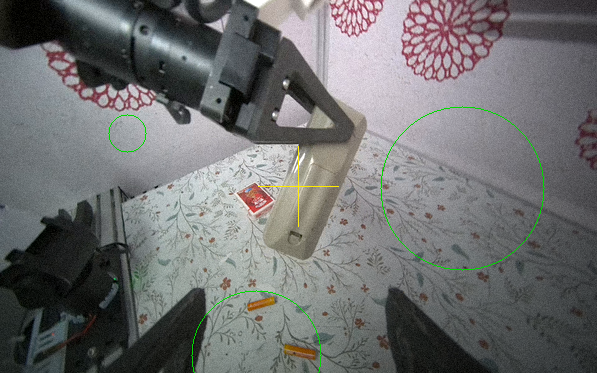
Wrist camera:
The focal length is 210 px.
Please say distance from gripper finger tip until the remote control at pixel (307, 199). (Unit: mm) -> ~87 mm
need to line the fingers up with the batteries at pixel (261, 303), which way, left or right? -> left
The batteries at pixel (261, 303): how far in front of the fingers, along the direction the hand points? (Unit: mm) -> ~149 mm
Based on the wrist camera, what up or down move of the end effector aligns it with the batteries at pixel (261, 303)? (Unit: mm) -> 220 mm down
